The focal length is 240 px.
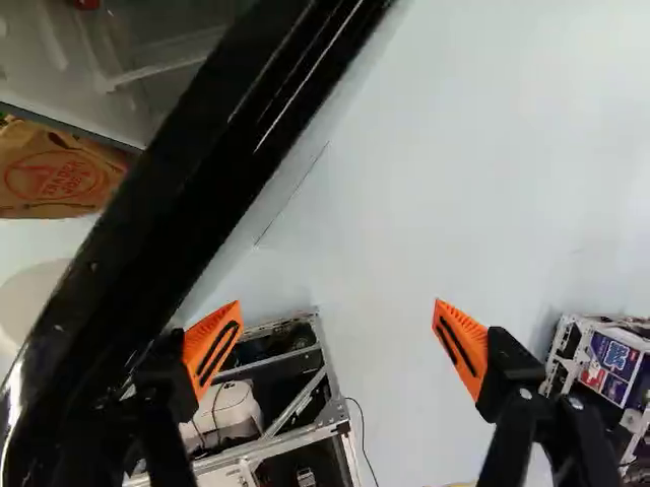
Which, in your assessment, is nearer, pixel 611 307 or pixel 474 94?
pixel 474 94

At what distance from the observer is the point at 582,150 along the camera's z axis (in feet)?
3.34

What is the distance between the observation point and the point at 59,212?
68.0 cm

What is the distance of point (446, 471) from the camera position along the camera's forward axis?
1.25m

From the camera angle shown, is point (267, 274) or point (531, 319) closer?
point (267, 274)

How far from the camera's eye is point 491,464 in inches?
3.17

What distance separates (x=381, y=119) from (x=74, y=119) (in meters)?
0.80

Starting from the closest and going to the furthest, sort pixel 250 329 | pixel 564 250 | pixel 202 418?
pixel 202 418, pixel 250 329, pixel 564 250

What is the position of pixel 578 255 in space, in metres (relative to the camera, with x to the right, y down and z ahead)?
(1.147, 0.004, 1.126)

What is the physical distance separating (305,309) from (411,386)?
630mm

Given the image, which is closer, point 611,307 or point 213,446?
point 213,446

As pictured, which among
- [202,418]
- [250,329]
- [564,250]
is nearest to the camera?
[202,418]

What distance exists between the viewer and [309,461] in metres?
0.46

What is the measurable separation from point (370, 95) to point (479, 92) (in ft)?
1.39

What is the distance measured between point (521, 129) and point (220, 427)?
1373 millimetres

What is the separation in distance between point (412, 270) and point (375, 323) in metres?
0.27

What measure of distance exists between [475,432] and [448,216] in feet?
3.72

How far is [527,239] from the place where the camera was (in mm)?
1062

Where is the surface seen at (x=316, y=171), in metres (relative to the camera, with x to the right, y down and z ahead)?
(-0.068, -0.293, 0.863)

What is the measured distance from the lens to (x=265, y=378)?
0.62m

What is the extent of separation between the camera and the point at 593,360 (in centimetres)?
93.5

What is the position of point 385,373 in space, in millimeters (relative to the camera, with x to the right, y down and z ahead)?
(221, 531, 1074)

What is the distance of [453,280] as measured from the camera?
103.9 centimetres
